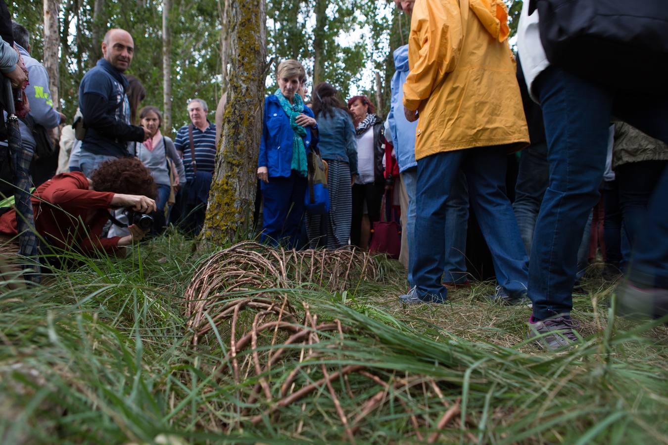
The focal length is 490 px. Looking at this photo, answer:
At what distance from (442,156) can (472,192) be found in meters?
0.39

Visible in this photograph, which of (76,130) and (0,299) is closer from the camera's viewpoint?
(0,299)

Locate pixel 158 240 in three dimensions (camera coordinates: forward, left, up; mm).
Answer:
(4219, 1504, -155)

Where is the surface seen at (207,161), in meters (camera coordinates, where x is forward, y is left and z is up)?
(5.99, 1.54, 0.74)

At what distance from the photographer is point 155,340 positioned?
1.59 meters

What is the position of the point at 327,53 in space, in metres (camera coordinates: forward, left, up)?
(19.45, 0.24, 6.70)

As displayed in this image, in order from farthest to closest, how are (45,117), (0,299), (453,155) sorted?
(45,117), (453,155), (0,299)

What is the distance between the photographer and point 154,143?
220 inches

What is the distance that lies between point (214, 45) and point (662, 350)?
20.9m

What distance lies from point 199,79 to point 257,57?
63.2ft

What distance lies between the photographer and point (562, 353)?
154 cm

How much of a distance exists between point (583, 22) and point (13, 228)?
264 cm

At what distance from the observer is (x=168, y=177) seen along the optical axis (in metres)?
5.58

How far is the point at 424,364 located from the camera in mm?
1097

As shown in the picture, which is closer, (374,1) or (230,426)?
(230,426)

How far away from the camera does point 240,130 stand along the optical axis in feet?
11.4

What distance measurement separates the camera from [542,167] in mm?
3184

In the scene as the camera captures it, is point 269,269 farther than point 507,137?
No

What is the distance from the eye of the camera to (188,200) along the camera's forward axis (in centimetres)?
600

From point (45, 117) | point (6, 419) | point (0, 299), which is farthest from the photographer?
point (45, 117)

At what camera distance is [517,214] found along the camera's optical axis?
3.27 m

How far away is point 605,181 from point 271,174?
2.58 m

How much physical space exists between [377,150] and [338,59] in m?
19.2
